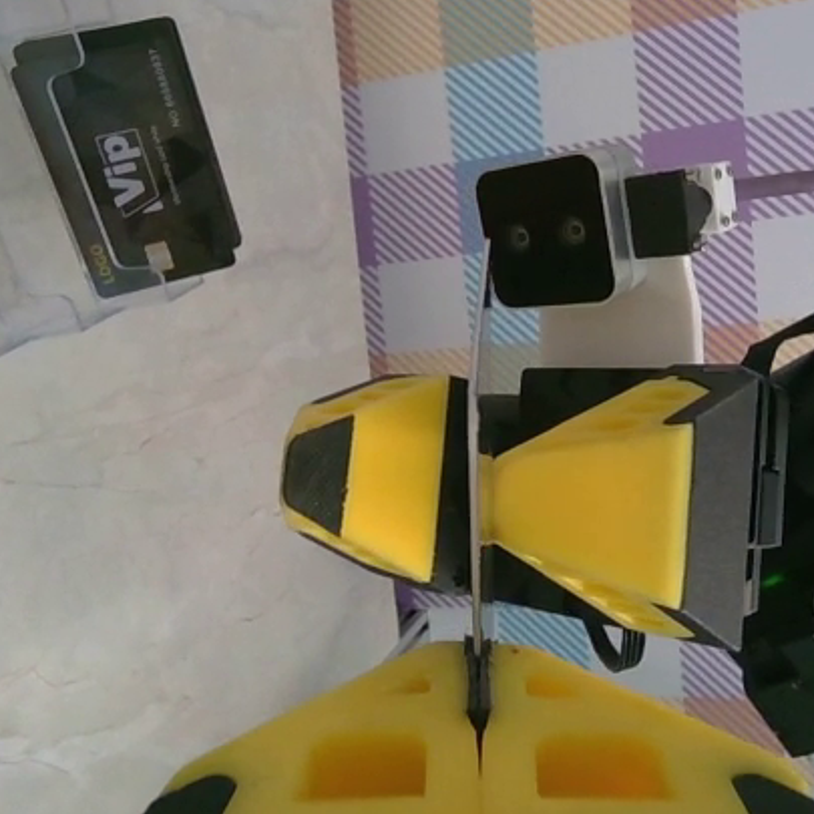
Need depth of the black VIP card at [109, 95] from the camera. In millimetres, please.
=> 281
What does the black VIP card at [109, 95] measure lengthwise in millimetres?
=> 89
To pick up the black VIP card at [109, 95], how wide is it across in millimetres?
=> 58
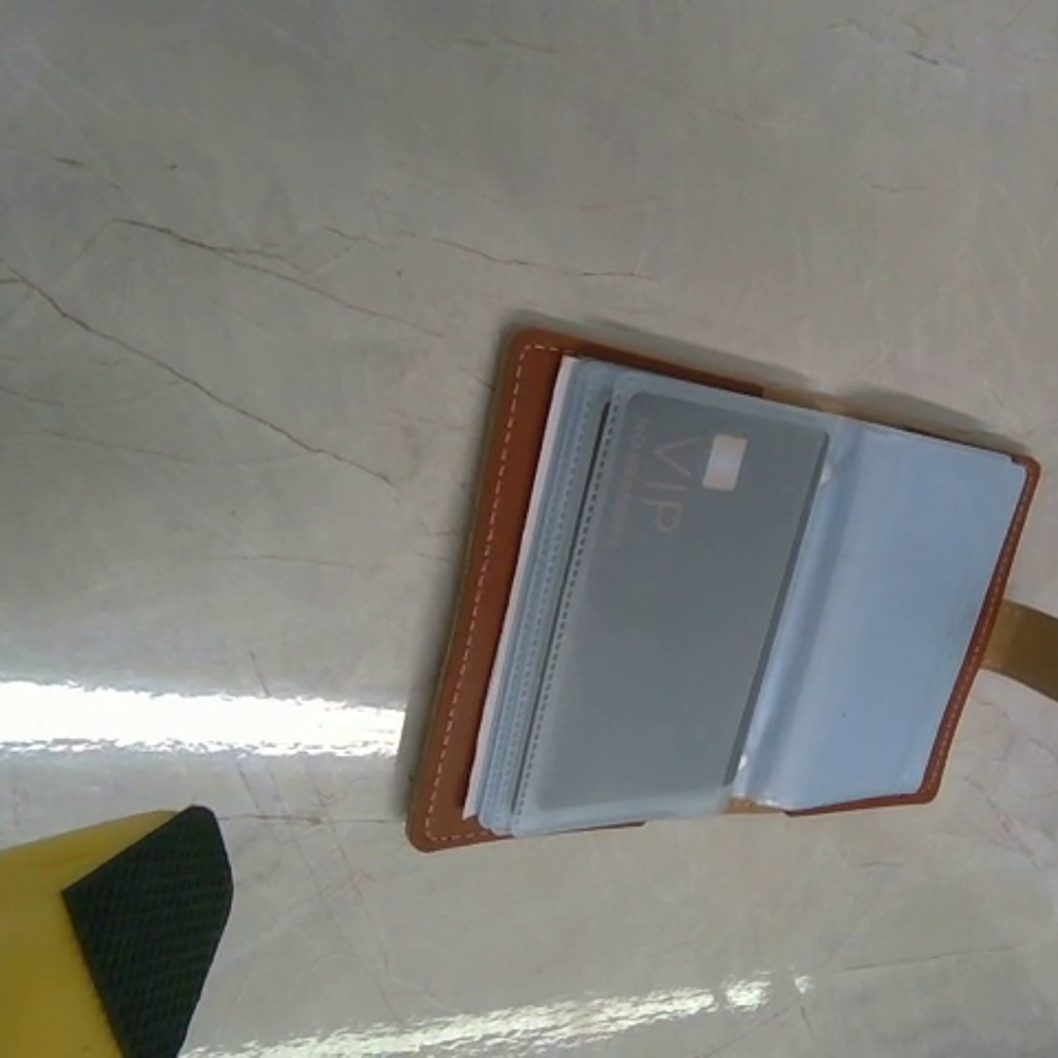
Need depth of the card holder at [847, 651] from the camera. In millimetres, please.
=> 211
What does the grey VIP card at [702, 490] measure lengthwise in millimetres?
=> 87
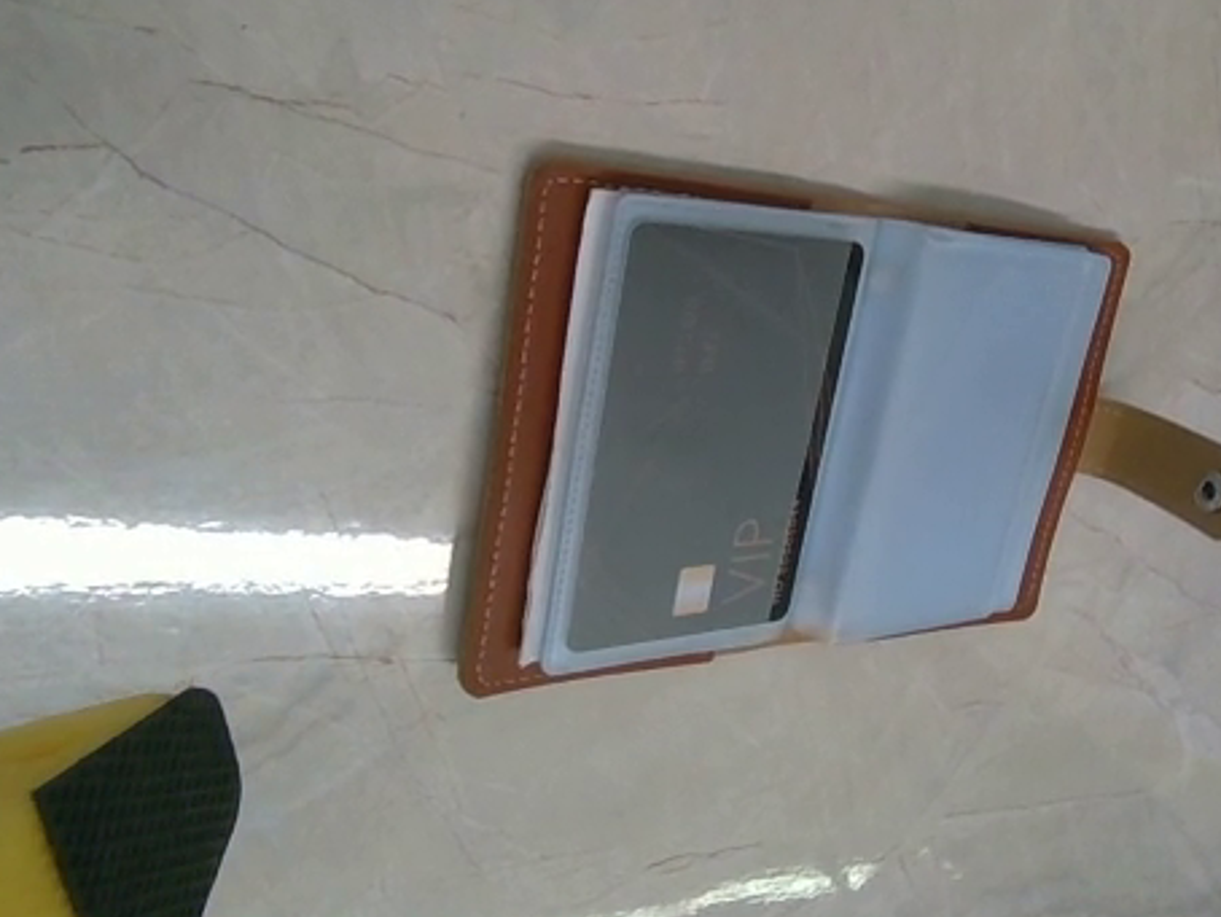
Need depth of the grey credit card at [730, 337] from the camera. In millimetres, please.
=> 203
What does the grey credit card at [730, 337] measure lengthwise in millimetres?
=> 85
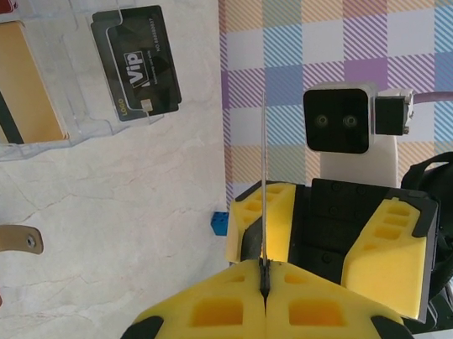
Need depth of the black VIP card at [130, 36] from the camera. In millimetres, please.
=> 277
